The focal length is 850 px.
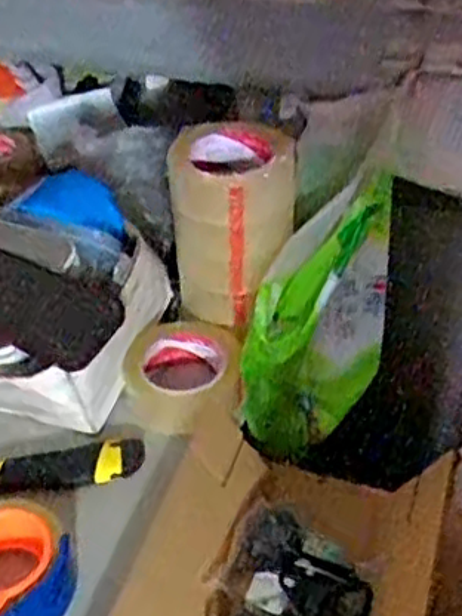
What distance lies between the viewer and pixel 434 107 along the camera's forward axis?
2.420ft

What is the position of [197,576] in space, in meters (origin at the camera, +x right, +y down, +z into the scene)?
(-0.028, 0.225, 0.700)

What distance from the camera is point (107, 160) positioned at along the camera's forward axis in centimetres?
111.1

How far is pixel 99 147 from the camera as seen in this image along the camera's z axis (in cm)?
109.8

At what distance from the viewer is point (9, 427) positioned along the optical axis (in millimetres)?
828

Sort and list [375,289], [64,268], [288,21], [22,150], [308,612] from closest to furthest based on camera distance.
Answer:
[308,612] < [288,21] < [64,268] < [375,289] < [22,150]

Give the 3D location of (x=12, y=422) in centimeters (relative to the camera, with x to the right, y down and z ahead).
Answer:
(-21.5, 11.3, 82.6)

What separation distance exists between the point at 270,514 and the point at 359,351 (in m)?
0.27

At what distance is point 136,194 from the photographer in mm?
1113

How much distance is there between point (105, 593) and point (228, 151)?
0.42m

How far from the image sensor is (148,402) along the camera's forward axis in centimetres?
78.1

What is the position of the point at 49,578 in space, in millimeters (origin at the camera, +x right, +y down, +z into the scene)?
(-138, 206, 636)

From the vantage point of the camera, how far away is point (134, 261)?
32.51 inches

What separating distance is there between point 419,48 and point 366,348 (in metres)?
0.38

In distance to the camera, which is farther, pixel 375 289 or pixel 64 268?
pixel 375 289

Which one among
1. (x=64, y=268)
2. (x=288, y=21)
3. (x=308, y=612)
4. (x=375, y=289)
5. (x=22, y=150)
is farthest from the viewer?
(x=22, y=150)

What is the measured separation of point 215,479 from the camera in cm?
76.4

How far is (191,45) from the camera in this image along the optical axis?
0.78m

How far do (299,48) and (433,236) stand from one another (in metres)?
0.21

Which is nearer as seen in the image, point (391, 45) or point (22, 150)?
point (391, 45)

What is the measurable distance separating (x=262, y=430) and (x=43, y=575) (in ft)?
1.33

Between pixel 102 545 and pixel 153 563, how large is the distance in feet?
0.15

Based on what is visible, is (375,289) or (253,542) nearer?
(253,542)
